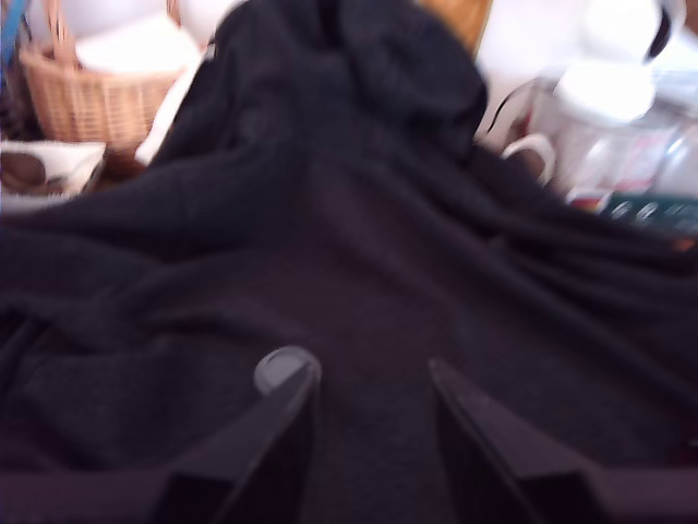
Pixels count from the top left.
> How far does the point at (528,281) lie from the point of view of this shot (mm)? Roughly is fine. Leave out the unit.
403
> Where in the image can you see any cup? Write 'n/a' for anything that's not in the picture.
(531,154)
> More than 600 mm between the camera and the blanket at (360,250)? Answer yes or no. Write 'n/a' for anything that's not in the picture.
no
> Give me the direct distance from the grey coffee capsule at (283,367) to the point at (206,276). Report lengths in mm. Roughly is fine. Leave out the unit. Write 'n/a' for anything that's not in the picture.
137
